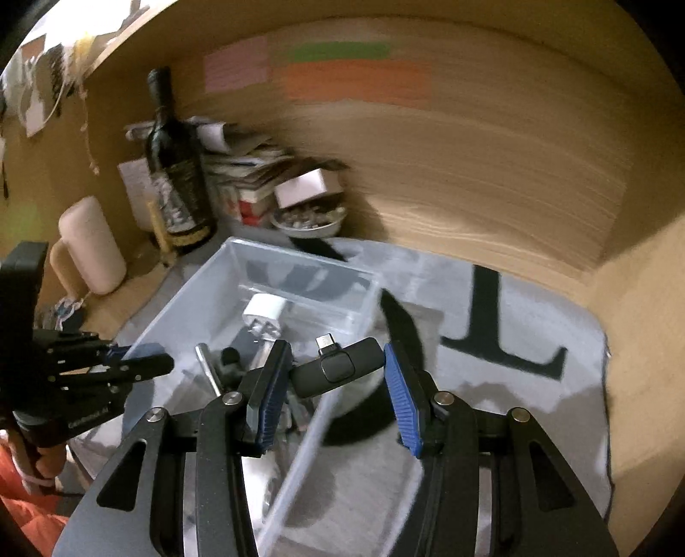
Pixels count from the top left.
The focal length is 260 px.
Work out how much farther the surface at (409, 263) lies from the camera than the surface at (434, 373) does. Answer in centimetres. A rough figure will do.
approximately 11 cm
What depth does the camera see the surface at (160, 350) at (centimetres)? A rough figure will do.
approximately 19 cm
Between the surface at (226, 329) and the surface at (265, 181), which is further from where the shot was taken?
the surface at (265, 181)
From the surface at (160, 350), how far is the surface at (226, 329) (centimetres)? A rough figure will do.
approximately 9 cm
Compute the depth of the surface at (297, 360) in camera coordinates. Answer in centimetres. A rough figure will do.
approximately 24 cm
